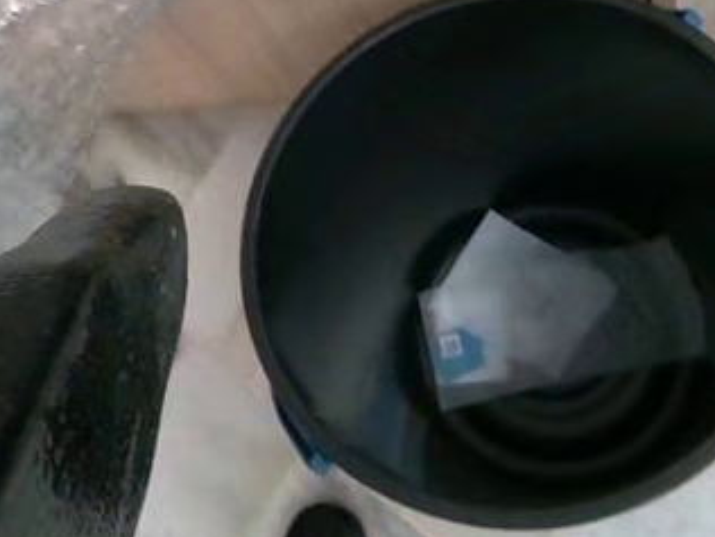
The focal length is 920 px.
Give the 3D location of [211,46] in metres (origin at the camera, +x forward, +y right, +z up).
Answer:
(0.648, -0.106, 0.159)

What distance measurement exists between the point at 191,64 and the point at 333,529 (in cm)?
36.4

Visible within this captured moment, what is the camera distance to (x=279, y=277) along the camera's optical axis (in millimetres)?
519

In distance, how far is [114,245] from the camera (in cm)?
8.3

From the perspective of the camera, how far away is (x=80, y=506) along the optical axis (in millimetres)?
73

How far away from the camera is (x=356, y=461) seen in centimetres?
46.2

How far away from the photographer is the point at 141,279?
0.086m

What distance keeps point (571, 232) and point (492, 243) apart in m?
0.060

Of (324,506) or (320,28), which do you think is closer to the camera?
(320,28)

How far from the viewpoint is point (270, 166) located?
49.4cm

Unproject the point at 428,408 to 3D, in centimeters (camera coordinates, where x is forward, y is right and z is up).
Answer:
(65.9, 5.0, -9.8)

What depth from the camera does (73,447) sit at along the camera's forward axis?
0.070m

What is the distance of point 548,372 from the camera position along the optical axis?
26.62 inches

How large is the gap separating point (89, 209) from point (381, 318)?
1.822 ft

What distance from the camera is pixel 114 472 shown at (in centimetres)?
8.0

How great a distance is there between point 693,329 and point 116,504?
1.988 feet

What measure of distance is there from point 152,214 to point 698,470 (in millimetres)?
383

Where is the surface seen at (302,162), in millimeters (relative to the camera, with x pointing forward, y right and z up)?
(515, -32, 60)

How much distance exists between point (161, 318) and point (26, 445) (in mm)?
31
